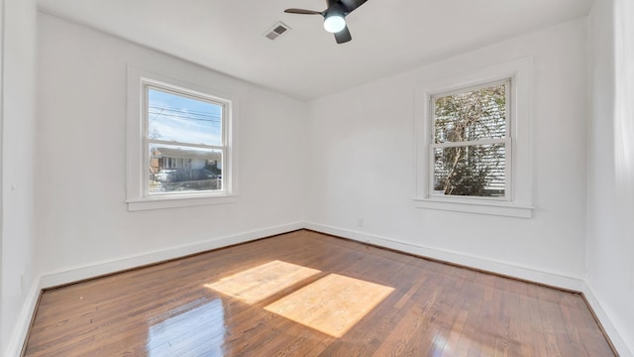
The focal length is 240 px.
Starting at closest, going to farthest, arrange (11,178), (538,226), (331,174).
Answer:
(11,178), (538,226), (331,174)

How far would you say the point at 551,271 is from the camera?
239cm

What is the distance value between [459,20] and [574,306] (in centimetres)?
269

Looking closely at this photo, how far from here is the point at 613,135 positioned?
1717 millimetres

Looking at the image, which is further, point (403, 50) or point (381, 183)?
point (381, 183)

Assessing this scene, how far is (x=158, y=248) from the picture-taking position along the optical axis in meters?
2.95

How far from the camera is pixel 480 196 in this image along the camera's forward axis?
287cm

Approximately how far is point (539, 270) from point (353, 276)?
6.09 ft

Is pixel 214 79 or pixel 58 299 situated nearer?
pixel 58 299

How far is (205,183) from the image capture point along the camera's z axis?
139 inches

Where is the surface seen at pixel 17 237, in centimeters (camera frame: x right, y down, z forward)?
(-190, 37, 154)

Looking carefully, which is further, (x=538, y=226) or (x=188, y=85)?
(x=188, y=85)

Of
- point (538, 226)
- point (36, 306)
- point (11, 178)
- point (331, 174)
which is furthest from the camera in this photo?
point (331, 174)

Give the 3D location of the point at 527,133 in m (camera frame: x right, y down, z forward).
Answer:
(2.17, -0.46, 2.51)

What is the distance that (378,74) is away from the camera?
11.5 feet

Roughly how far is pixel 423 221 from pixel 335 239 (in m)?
1.46

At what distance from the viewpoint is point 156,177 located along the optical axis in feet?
9.90

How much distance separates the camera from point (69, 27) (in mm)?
2361

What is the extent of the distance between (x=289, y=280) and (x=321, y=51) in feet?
8.51

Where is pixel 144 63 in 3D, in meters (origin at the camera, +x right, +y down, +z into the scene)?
(-2.01, -1.33, 2.83)

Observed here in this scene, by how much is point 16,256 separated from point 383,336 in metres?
2.41

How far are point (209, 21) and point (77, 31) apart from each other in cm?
134

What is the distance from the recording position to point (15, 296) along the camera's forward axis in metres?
1.47
